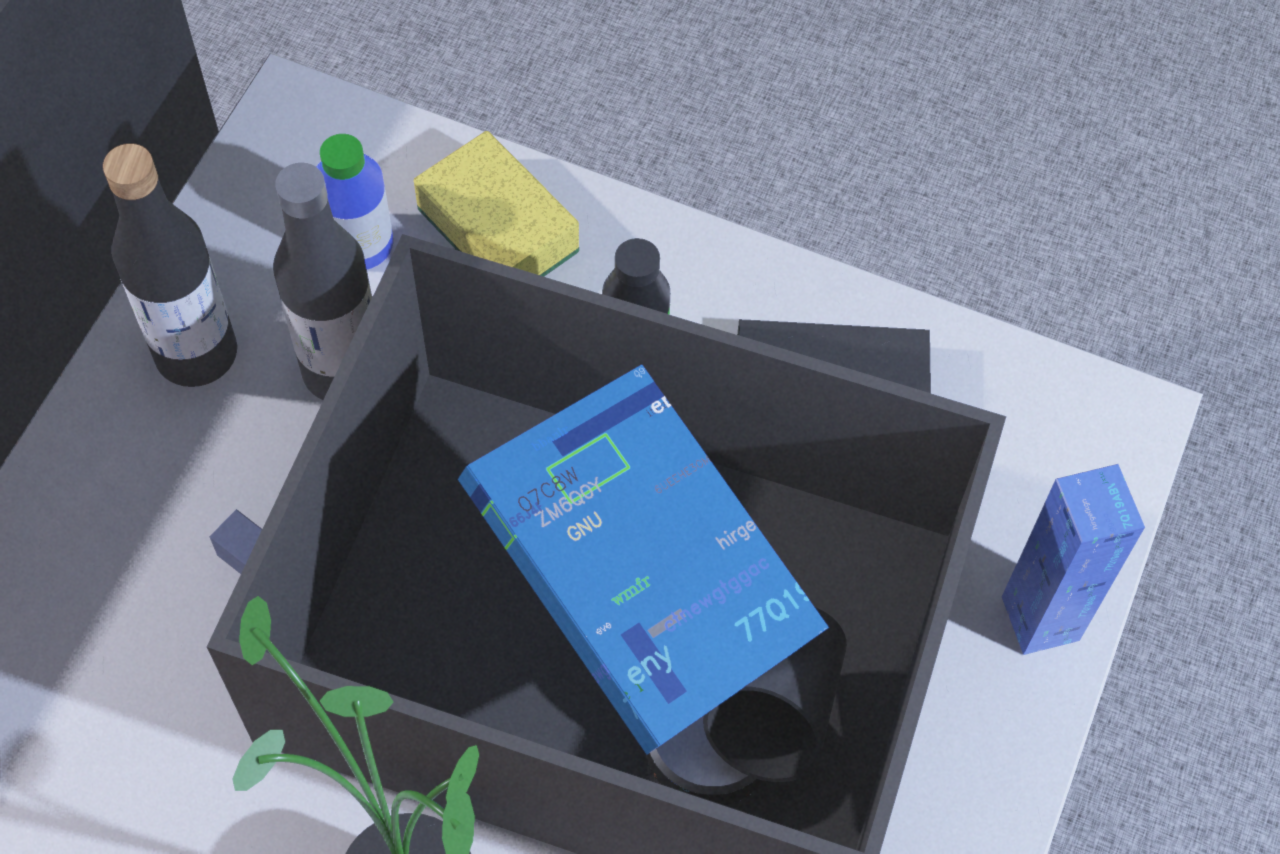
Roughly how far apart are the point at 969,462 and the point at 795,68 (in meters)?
1.456

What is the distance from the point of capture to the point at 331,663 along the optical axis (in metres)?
1.321

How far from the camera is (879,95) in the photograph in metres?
2.623

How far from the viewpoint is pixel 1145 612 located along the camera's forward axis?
2.288m

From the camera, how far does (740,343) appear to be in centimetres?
124.7

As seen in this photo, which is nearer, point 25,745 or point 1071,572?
point 1071,572

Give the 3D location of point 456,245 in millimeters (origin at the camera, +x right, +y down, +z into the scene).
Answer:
(-135, -134, 1468)

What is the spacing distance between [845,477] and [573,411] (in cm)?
23.2

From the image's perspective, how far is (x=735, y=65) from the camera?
2642mm

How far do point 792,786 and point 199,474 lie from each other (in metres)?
0.462

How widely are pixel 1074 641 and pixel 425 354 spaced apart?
486mm

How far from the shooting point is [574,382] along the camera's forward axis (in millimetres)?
1360

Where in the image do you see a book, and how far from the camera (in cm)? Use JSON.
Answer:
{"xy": [642, 556], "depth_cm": 118.4}

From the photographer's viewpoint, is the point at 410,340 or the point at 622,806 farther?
the point at 410,340

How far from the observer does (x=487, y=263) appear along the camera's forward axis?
1.271 metres

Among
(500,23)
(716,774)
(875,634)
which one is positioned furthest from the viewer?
(500,23)

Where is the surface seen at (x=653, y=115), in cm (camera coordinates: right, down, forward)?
(1.8, -40.7, 260.2)

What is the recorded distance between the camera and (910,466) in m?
1.304
